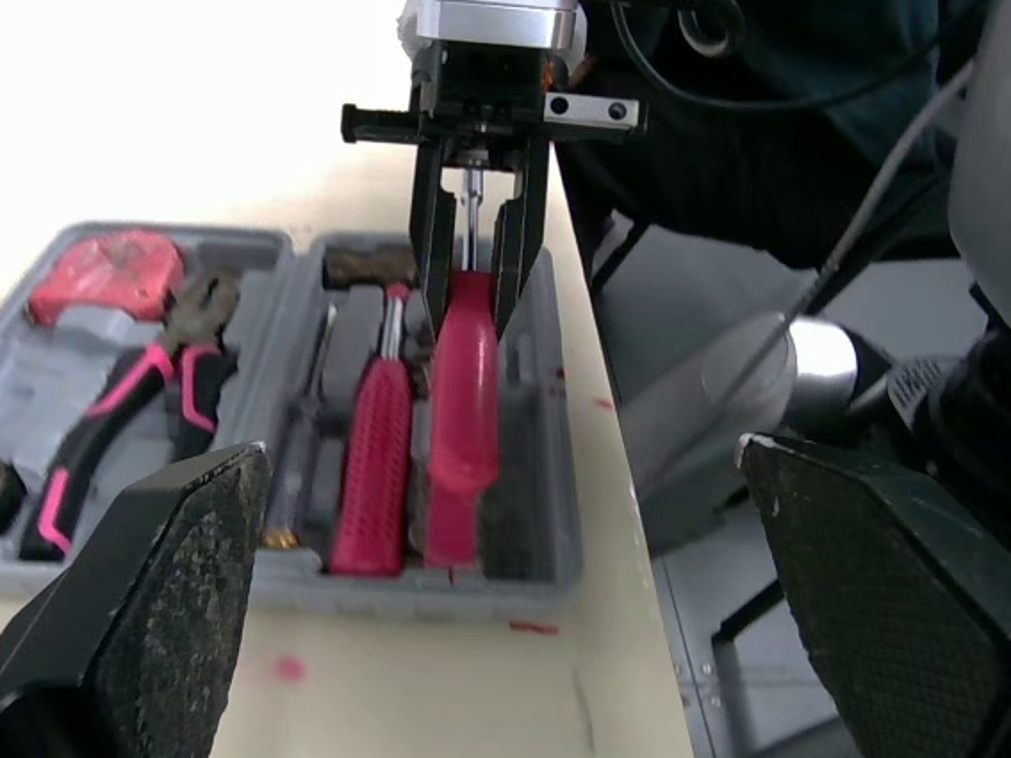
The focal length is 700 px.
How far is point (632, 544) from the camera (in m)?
0.253
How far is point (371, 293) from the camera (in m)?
0.322
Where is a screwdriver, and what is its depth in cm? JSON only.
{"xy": [366, 548], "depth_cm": 22.6}
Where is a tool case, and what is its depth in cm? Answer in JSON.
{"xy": [18, 382], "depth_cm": 28.7}
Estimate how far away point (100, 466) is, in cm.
25.1
